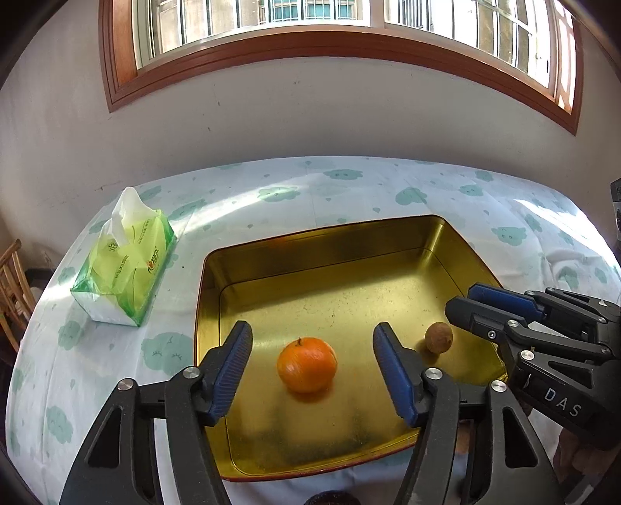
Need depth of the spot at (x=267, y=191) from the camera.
0.358m

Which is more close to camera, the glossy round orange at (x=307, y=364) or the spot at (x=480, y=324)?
The spot at (x=480, y=324)

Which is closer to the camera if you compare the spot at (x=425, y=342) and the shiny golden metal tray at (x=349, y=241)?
The spot at (x=425, y=342)

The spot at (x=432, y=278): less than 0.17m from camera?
No

